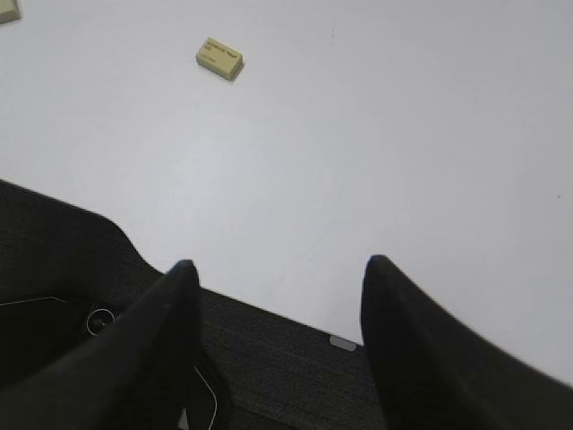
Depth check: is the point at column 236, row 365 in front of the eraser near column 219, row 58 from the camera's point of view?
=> No
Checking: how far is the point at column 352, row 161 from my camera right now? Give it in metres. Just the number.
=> 0.343
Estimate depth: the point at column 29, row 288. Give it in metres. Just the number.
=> 0.974
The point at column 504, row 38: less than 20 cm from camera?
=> No
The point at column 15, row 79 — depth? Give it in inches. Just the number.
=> 13.6
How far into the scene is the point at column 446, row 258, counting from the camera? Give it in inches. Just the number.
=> 12.8
